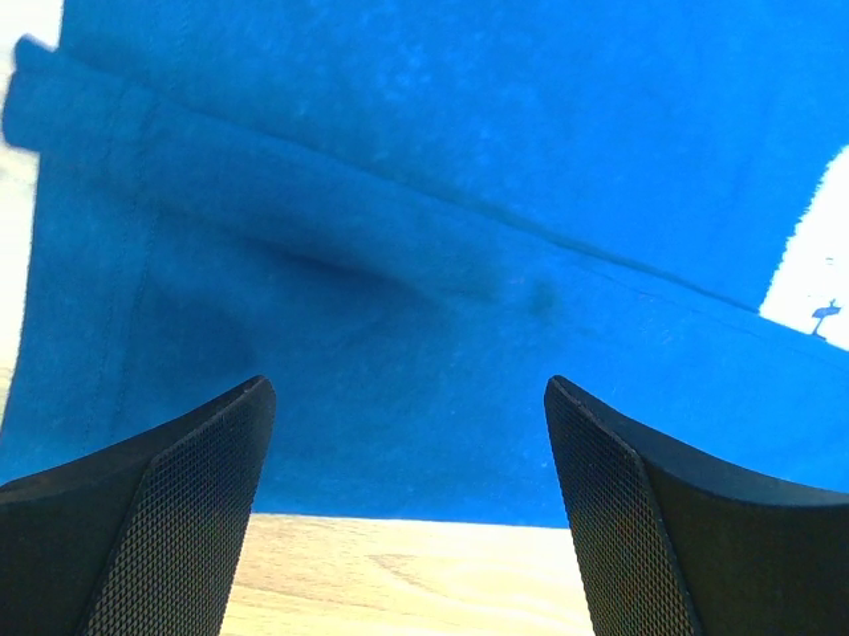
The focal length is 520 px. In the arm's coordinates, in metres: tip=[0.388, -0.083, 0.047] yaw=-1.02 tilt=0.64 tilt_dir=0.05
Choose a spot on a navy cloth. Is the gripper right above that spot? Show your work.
Navy cloth: at (407, 211)
Going straight down, the gripper lands at: (378, 351)
Error right in the image ≈ 0.011 m
Error up in the image ≈ 0.047 m
Image right, in the arm's axes = (cos(yaw), sin(yaw)) = (cos(-1.02), sin(-1.02)) = (0.523, -0.852)
Image up, in the arm's axes = (-sin(yaw), cos(yaw)) = (0.852, 0.523)
Move = error right × image right + error up × image up = 0.011 × (0.523, -0.852) + 0.047 × (0.852, 0.523) = (0.046, 0.015) m
Target = tip + move = (0.388, -0.083) + (0.046, 0.015) = (0.434, -0.068) m
Distance to move = √(0.046² + 0.015²) = 0.048 m
Lined up (within 0.02 m)? 0.048 ≥ 0.02, so no
